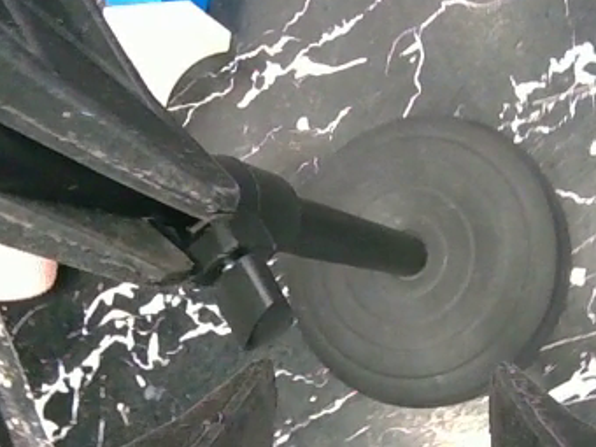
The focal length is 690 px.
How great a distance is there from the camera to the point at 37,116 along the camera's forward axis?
109 millimetres

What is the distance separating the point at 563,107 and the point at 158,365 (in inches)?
8.35

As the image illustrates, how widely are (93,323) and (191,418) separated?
25.5 centimetres

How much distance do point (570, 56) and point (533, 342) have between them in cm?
11.1

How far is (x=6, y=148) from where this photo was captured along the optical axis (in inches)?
4.39

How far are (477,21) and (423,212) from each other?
8.2cm

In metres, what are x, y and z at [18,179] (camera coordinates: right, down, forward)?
(-0.043, -0.007, 0.115)

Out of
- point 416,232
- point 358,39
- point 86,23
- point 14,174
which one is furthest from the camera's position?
point 358,39

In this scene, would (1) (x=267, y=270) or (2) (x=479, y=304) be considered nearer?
(1) (x=267, y=270)

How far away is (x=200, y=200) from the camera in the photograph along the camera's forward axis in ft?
0.399

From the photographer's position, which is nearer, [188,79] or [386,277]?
[386,277]

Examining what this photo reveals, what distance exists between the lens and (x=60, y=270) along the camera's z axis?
1.205 ft

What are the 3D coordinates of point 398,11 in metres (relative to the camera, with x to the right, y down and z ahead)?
(0.044, -0.090, 0.299)

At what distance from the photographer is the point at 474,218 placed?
263 mm

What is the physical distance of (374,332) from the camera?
0.896ft

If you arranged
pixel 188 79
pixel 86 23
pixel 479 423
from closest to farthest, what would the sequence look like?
pixel 86 23 < pixel 479 423 < pixel 188 79

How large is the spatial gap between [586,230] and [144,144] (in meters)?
0.185

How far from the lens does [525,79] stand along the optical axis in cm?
26.7

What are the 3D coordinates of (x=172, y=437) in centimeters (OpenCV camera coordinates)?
(-1.8, 3.1, 10.0)

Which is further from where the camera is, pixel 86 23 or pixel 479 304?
pixel 479 304

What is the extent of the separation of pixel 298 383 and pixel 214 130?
0.125 meters

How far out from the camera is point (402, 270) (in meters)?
0.249

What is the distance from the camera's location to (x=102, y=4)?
0.382 meters
